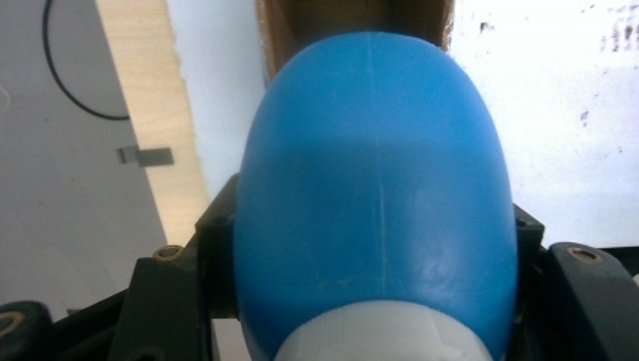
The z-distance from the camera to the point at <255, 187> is 71 mm.
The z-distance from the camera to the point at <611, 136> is 343 mm.
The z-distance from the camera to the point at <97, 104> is 1016 mm.
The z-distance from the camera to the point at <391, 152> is 65 mm.
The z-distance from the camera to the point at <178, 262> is 69 mm.
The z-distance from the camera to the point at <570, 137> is 345 mm.
